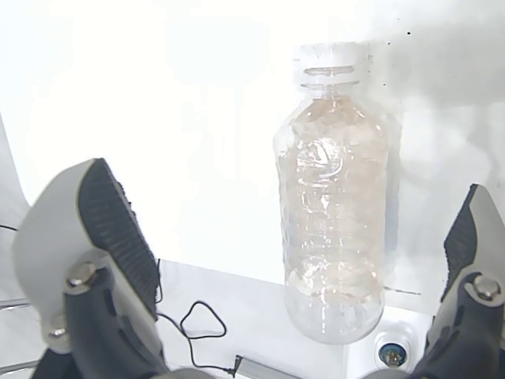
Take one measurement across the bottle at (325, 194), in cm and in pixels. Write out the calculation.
True span ≈ 6.3 cm
Edges: (280, 197), (386, 190)
Span in the image = √((386 − 280)² + (197 − 190)²) = 106 px
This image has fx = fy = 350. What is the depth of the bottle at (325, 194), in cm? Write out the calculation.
Depth = focal length × true span / span in the image = 350 × 6.3 / 106 = 20.8 cm
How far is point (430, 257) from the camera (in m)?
0.247
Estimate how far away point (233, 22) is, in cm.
22.1
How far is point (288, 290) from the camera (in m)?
0.231
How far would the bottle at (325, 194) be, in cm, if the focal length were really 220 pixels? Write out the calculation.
Depth = focal length × true span / span in the image = 220 × 6.3 / 106 = 13.1 cm
